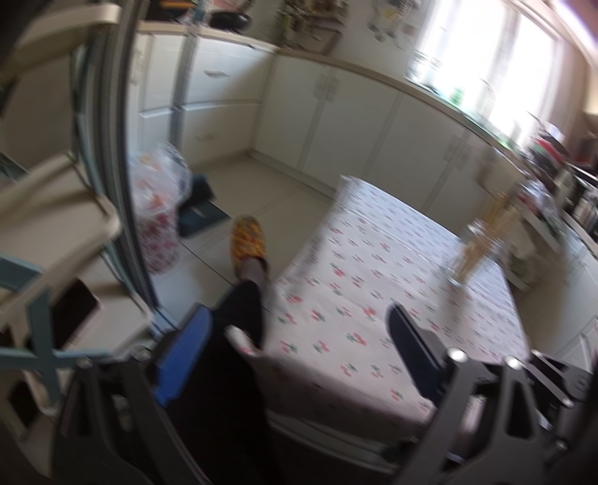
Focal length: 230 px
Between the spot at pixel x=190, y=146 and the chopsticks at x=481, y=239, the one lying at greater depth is the spot at pixel x=190, y=146.
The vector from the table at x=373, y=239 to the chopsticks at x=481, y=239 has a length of 19.9 centimeters.
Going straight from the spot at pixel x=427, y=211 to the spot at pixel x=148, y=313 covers 124.5 centimeters.
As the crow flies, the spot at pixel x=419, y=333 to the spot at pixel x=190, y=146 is 118.3 centimeters.
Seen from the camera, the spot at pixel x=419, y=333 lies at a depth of 8.3 centimeters.
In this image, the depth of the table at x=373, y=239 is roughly 37.3 centimeters.
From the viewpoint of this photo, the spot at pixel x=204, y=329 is 10.0 centimeters away.
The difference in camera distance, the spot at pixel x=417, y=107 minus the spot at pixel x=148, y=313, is 60.0 centimeters.
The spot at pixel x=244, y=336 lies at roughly 21.5 centimeters from the camera.
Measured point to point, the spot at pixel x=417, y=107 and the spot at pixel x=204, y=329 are 119.4 centimeters apart.
